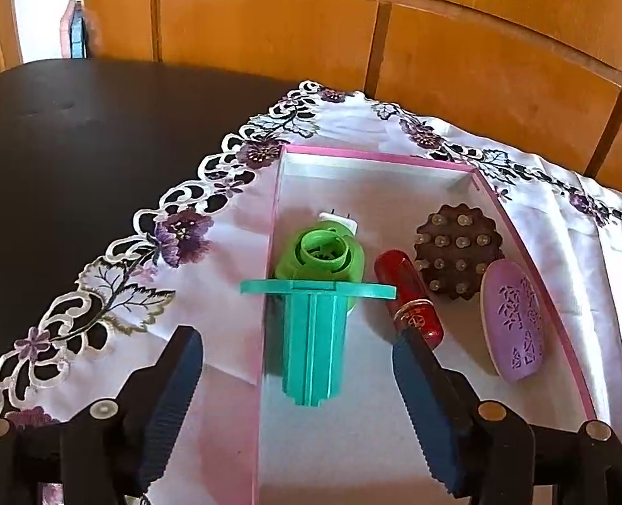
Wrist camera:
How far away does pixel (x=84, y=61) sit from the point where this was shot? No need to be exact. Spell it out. five hundred eighty-one millimetres
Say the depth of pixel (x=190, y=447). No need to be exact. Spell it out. one hundred seventy millimetres
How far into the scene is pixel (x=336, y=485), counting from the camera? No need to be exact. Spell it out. one hundred sixty-four millimetres
